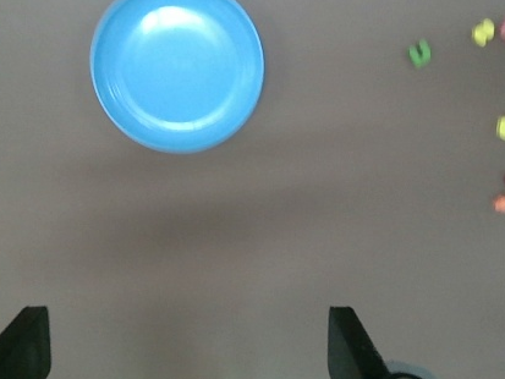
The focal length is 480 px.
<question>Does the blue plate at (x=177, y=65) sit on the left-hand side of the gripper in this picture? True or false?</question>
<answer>True</answer>
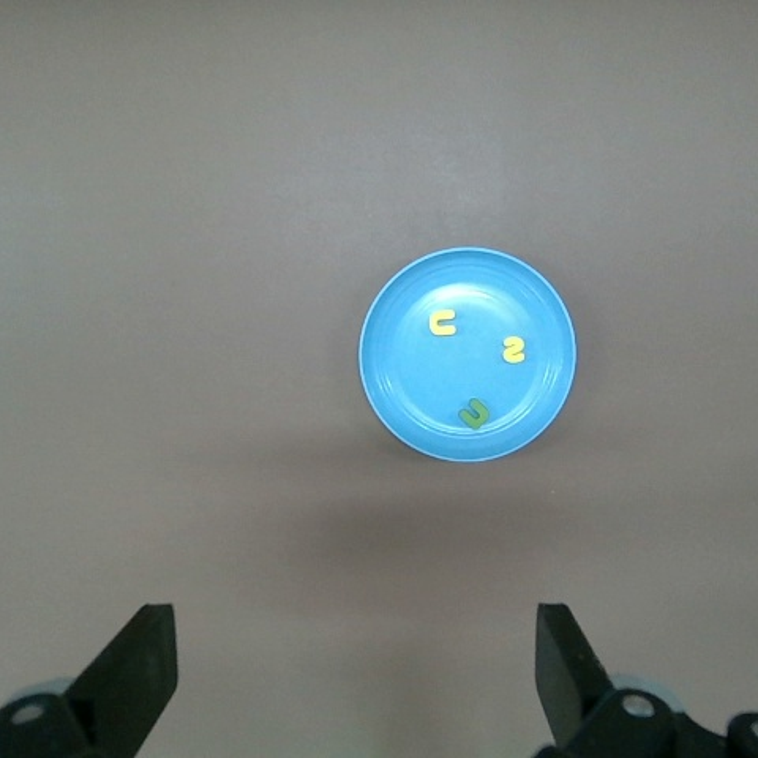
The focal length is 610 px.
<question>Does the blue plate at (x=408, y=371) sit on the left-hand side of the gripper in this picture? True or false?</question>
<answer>False</answer>
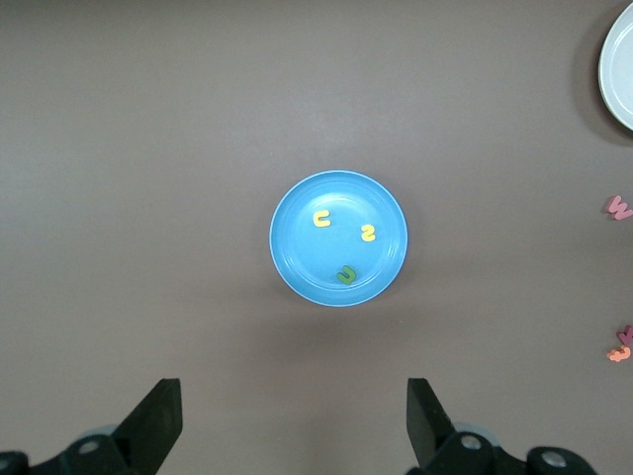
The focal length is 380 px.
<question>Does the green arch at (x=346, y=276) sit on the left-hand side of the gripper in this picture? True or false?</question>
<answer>False</answer>
